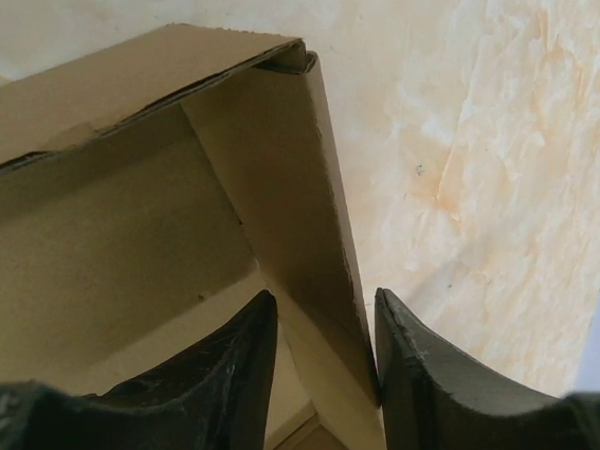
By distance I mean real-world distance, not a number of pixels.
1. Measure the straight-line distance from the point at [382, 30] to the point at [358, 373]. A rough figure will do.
11 centimeters
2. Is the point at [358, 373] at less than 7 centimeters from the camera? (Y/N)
N
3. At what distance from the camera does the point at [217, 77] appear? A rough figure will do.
7 centimeters
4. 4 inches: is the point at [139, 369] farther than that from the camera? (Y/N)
Y
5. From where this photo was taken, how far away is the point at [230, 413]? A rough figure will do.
8 centimeters
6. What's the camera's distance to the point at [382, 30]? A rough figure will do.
16 centimeters
